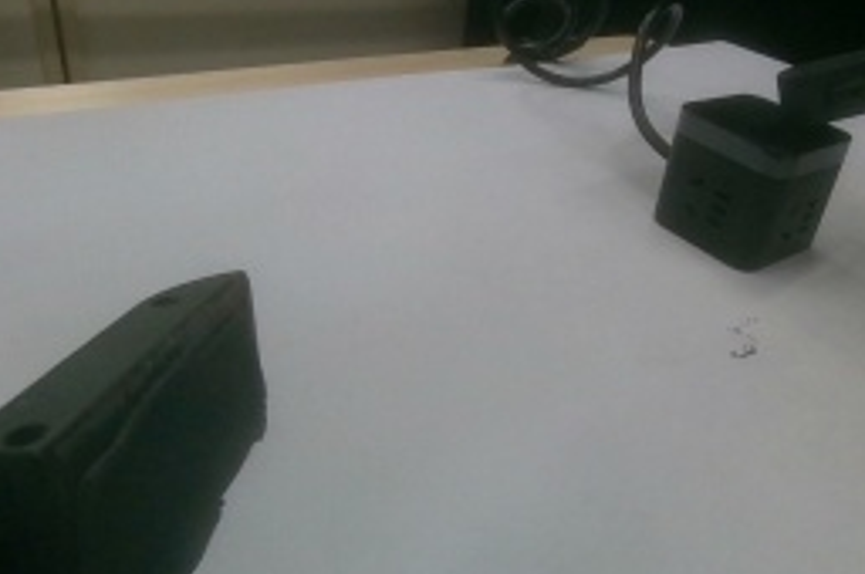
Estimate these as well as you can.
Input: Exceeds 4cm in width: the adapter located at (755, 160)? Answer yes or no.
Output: Yes
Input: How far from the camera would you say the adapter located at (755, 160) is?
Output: 29.7cm
